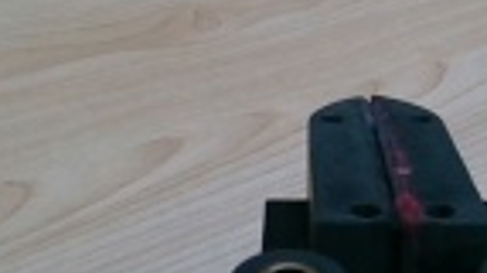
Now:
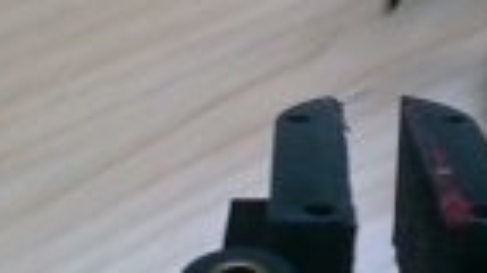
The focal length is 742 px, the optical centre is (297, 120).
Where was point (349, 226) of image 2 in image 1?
on the gripper
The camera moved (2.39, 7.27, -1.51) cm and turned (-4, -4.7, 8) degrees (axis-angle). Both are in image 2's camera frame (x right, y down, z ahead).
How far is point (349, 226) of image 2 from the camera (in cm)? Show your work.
Same point in image 1: it moves with the camera, so can't triangulate
Depth ≈ 7.7 cm
